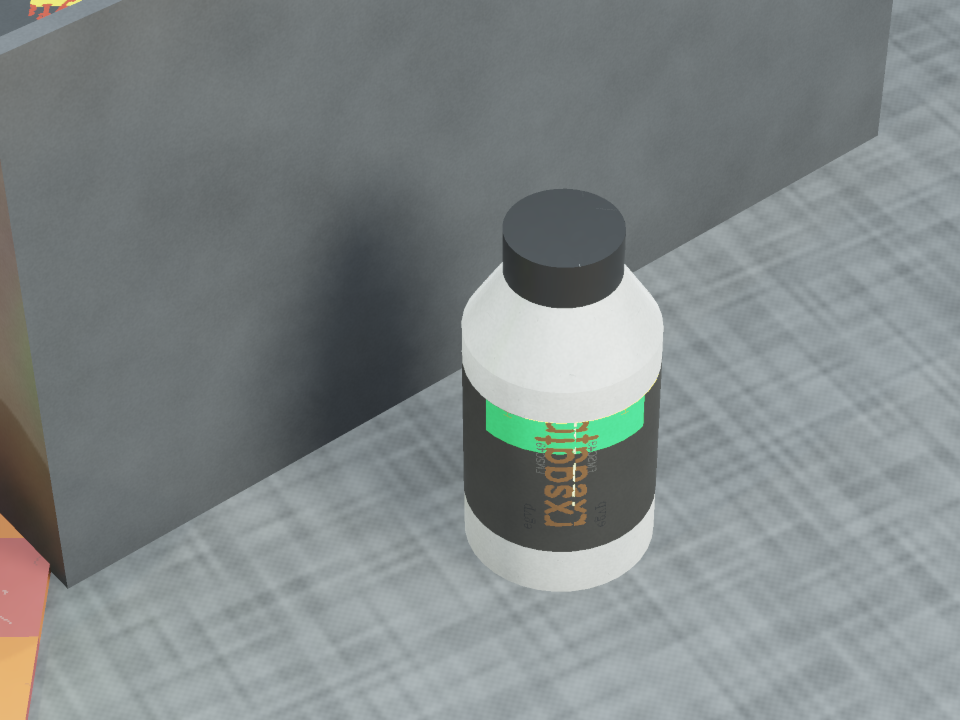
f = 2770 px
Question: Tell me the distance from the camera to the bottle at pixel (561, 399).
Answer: approx. 26.6 inches

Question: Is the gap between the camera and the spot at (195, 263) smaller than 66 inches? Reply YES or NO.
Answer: YES

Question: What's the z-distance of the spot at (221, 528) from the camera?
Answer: approx. 29.1 inches

